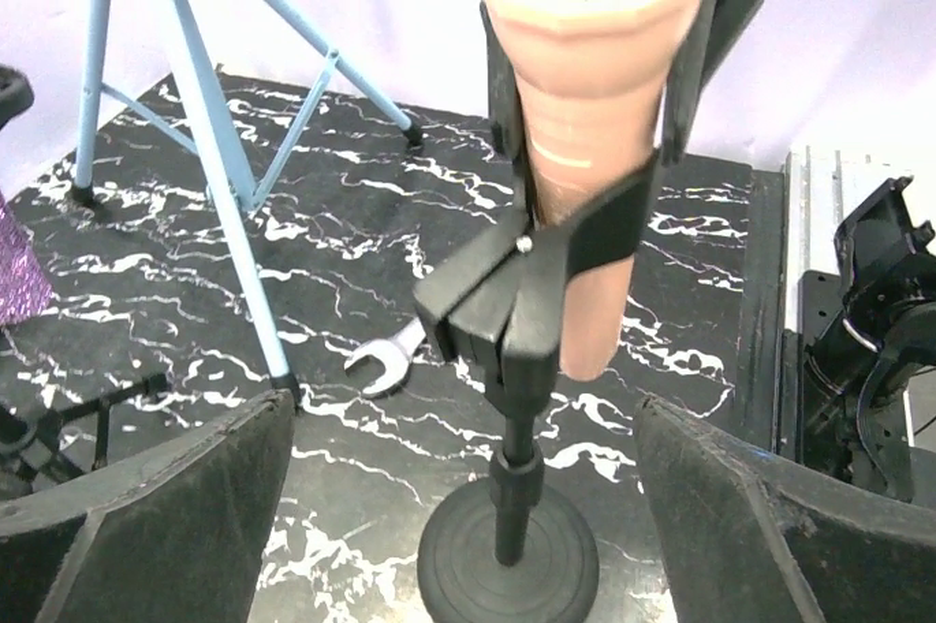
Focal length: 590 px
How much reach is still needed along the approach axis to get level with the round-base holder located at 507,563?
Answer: 3.8 cm.
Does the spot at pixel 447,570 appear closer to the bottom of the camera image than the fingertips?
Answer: Yes.
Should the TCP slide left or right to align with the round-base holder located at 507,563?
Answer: Right.
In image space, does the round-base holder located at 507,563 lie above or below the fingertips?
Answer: Below.
